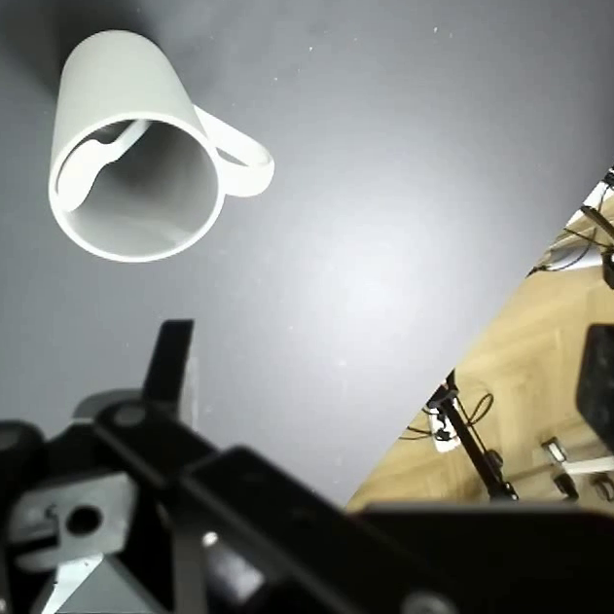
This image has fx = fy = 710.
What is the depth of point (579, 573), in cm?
8.5
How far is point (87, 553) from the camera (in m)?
0.116
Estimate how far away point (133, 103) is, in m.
0.325
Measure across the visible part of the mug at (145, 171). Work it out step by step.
Actual span ~ 10.7 cm
Endpoints: (60, 90), (207, 231)
Span in pixels = sqrt((207 - 60)**2 + (231 - 90)**2) = 204 px
